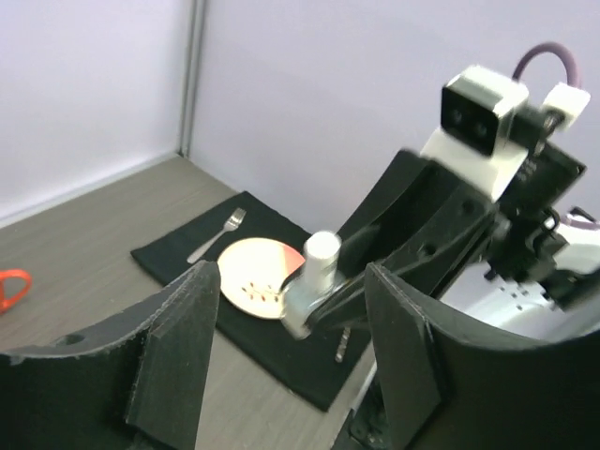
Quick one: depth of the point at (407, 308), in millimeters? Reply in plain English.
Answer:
In this image, the depth of the point at (407, 308) is roughly 94 millimeters.
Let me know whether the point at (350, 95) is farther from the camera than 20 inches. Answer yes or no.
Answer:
Yes.
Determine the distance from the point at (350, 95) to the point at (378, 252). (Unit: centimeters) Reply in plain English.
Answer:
From the point at (350, 95) to the point at (378, 252) it is 57.9 centimeters.
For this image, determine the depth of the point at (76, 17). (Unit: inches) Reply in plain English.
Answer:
From the lens, the point at (76, 17) is about 24.9 inches away.
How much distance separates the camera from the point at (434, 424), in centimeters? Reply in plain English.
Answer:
The point at (434, 424) has a depth from the camera of 7.7 centimeters.
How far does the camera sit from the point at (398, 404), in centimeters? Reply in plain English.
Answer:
The estimated depth of the point at (398, 404) from the camera is 10.2 centimeters.
